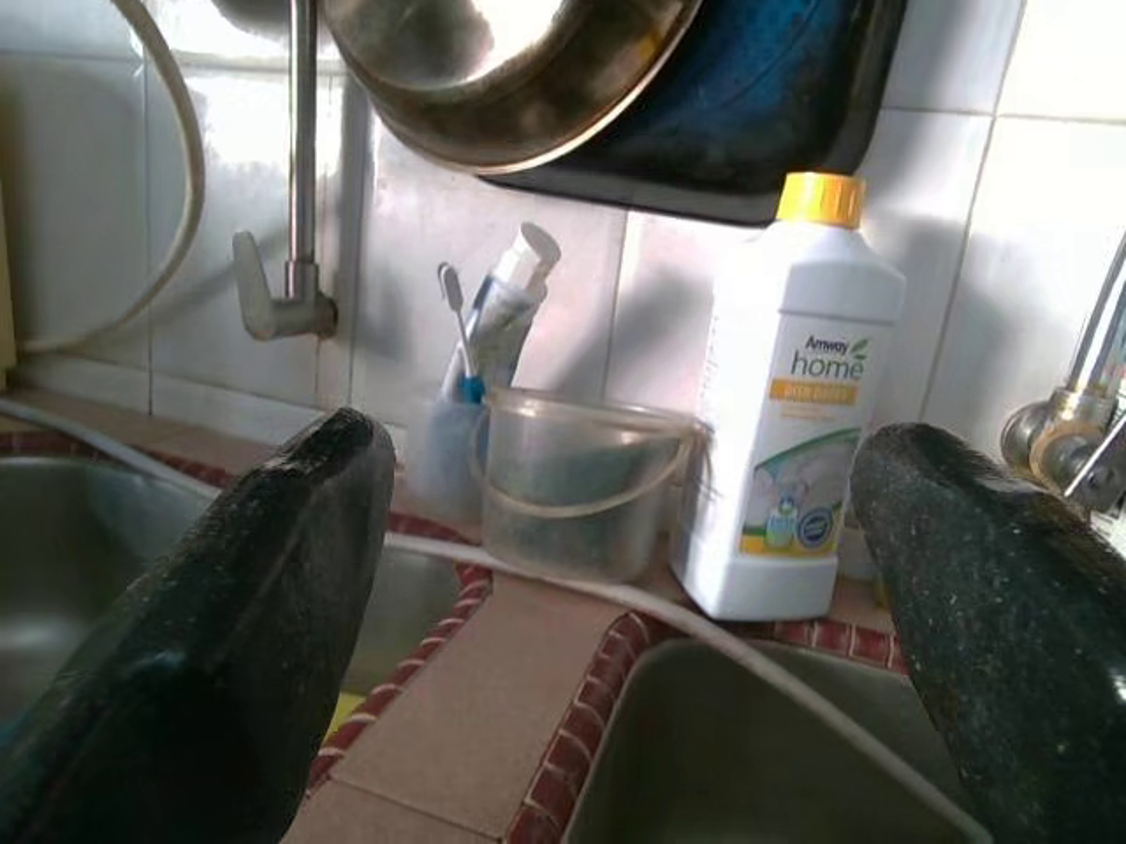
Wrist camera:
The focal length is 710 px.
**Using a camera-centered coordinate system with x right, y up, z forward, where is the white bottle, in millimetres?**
(112, 51, 323)

